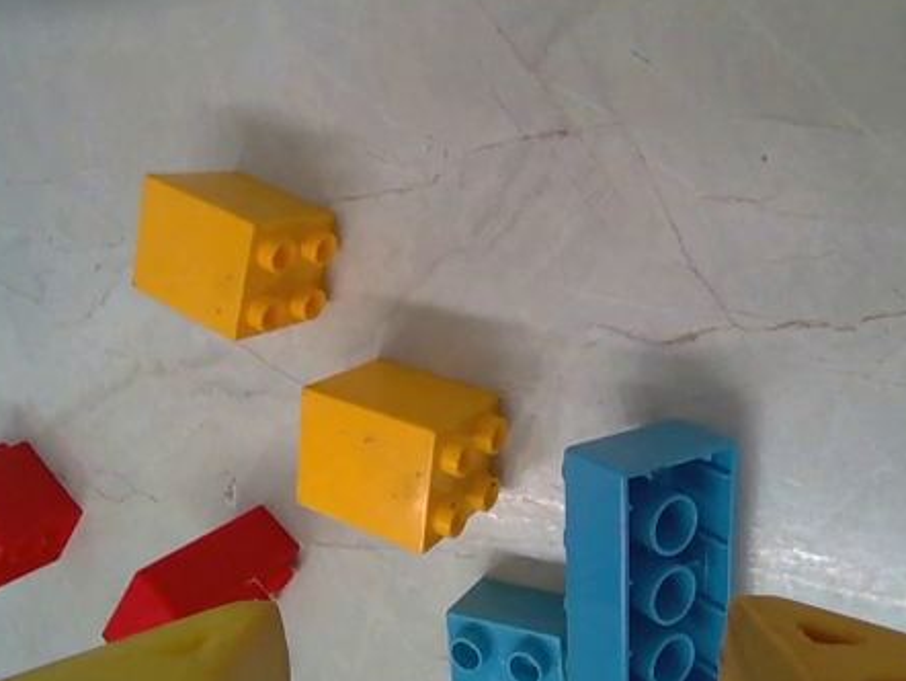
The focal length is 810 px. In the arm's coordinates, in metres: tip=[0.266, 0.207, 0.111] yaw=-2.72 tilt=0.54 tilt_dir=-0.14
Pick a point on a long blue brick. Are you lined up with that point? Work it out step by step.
Long blue brick: pixel (652, 587)
Spot straight below the gripper: (681, 448)
Error right in the picture ≈ -0.003 m
Error up in the picture ≈ -0.028 m
Picture right, in the arm's axes = (cos(yaw), sin(yaw)) = (cos(-2.72), sin(-2.72)) = (-0.912, -0.409)
Picture up, in the arm's axes = (-sin(yaw), cos(yaw)) = (0.409, -0.912)
Move = error right × picture right + error up × picture up = -0.003 × (-0.912, -0.409) + (-0.028) × (0.409, -0.912) = (-0.009, 0.027) m
New position = tip + move = (0.266, 0.207) + (-0.009, 0.027) = (0.257, 0.234) m
Distance to move = √((-0.009)² + 0.027²) = 0.028 m
Lined up (within 0.02 m)? 0.028 ≥ 0.02, so no
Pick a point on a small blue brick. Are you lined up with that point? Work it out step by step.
Small blue brick: pixel (513, 661)
Spot straight below the gripper: (681, 448)
Error right in the picture ≈ -0.039 m
Error up in the picture ≈ -0.059 m
Picture right, in the arm's axes = (cos(yaw), sin(yaw)) = (cos(-2.72), sin(-2.72)) = (-0.912, -0.409)
Picture up, in the arm's axes = (-sin(yaw), cos(yaw)) = (0.409, -0.912)
Move = error right × picture right + error up × picture up = -0.039 × (-0.912, -0.409) + (-0.059) × (0.409, -0.912) = (0.011, 0.070) m
New position = tip + move = (0.266, 0.207) + (0.011, 0.070) = (0.277, 0.277) m
Distance to move = √(0.011² + 0.070²) = 0.071 m
Lined up (within 0.02 m)? 0.071 ≥ 0.02, so no
